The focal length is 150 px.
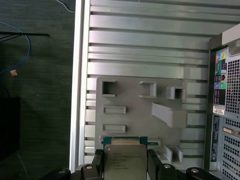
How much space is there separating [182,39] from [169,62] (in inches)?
2.65

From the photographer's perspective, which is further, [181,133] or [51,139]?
[51,139]

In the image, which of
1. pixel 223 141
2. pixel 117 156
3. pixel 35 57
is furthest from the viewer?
pixel 35 57

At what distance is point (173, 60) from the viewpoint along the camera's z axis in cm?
38.1

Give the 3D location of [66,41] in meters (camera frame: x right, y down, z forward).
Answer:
(-0.436, -0.404, 1.191)

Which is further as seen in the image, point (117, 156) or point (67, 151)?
point (67, 151)

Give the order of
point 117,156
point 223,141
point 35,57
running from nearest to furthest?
point 117,156, point 223,141, point 35,57

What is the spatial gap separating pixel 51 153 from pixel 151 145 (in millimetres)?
1101

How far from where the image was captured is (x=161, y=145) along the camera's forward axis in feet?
1.24

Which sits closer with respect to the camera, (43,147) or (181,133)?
(181,133)

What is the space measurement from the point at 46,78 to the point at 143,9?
105.5 cm

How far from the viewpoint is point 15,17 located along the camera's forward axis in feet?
3.86

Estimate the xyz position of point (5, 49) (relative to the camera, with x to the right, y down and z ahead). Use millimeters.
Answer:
(-919, -341, 1174)

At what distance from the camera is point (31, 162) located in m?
1.19

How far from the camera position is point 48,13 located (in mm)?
1179

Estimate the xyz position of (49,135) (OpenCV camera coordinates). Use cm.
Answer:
(-57.4, 35.1, 119.3)

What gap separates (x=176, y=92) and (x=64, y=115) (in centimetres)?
104.0

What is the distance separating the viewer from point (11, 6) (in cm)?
117.1

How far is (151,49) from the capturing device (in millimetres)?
378

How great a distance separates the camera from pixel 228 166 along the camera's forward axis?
339 mm

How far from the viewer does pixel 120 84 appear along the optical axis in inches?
14.60

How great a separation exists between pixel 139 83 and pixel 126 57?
0.07m

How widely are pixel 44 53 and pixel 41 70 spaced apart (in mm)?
139
